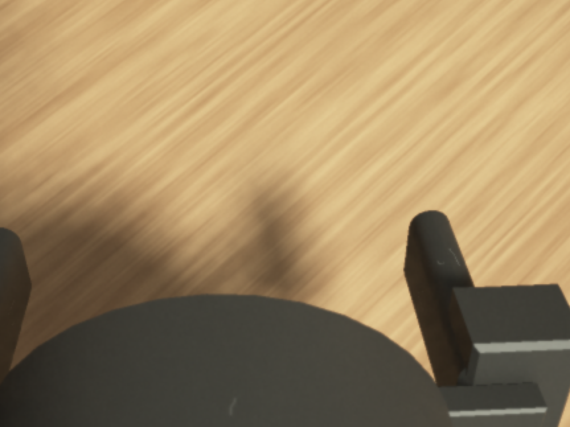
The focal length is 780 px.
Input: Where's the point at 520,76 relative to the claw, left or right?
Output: Right.
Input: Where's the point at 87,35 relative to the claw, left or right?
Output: Left.
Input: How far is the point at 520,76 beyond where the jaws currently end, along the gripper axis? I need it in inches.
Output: 5.0 in.
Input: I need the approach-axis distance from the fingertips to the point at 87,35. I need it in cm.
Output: 12.5 cm.
